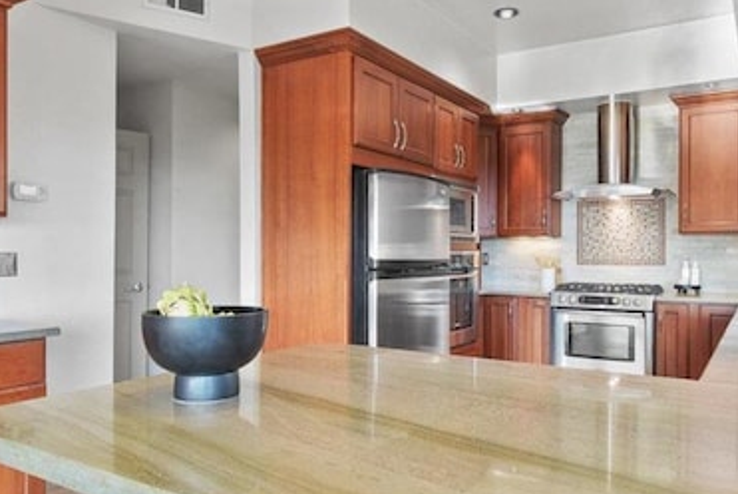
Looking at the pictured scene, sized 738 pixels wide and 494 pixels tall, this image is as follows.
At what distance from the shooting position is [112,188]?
3.33 m

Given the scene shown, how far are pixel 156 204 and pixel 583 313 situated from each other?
3.36m

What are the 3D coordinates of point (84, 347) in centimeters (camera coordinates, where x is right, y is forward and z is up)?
(-145, 322, -51)

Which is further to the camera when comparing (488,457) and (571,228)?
(571,228)

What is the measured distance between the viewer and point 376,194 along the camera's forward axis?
3183 mm

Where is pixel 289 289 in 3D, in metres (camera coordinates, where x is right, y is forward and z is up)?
(-0.43, 3.34, -0.23)

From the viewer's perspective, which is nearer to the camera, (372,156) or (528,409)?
(528,409)

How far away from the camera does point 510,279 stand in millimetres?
5322

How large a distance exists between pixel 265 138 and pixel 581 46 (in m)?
2.64

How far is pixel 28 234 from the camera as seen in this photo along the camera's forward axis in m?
3.02

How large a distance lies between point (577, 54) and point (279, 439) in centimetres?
434

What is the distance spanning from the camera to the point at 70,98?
3.15 meters

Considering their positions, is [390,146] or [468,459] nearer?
[468,459]

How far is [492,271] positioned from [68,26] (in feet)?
12.4

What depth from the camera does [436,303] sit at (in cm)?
375

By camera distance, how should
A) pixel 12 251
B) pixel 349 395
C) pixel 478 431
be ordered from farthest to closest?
pixel 12 251 → pixel 349 395 → pixel 478 431

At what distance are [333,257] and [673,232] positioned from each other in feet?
9.91

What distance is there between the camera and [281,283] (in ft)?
11.1

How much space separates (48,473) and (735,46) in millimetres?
4502

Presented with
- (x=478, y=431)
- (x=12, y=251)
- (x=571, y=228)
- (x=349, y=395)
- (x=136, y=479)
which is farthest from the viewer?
(x=571, y=228)

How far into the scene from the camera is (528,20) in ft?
13.3

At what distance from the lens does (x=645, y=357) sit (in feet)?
13.3

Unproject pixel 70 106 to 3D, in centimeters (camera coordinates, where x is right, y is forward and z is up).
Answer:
(-151, 315, 72)
